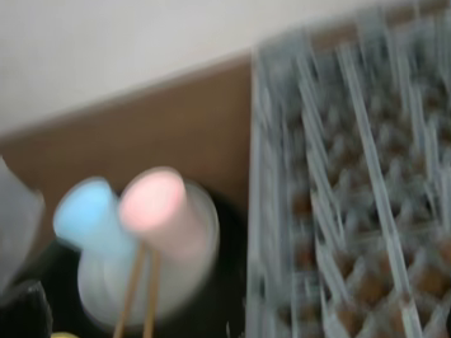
How far must the end effector move forward until its tips are level with the blue cup at pixel x=89, y=229? 0.297 m
How far must I push the gripper forward so the fingertips line up with the pink cup at pixel x=160, y=217? 0.280 m
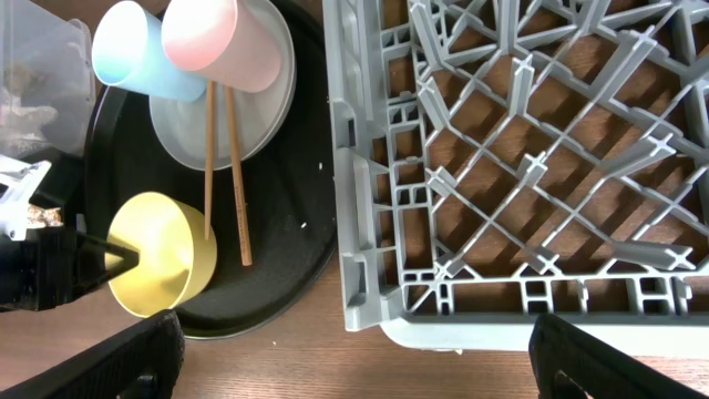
How far must the end effector move forward until its tips are level with the blue cup at pixel x=129, y=45? 0.304 m
How far must I push the gripper forward so the fingertips line up with the pink cup at pixel x=219, y=45? 0.245 m
